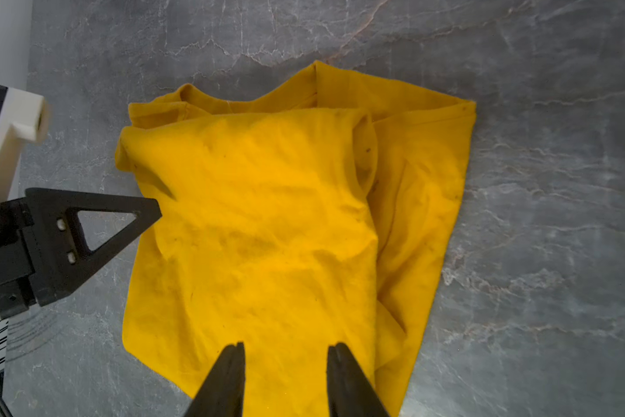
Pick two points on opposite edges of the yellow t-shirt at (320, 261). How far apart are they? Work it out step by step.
Actual span ≈ 20.6 cm
Endpoints: (162, 217), (434, 294)
Span in pixels = √((434 - 162)² + (294 - 217)²) = 283 px
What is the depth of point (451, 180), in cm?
15.7
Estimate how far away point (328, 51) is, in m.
0.205
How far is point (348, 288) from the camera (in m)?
0.160
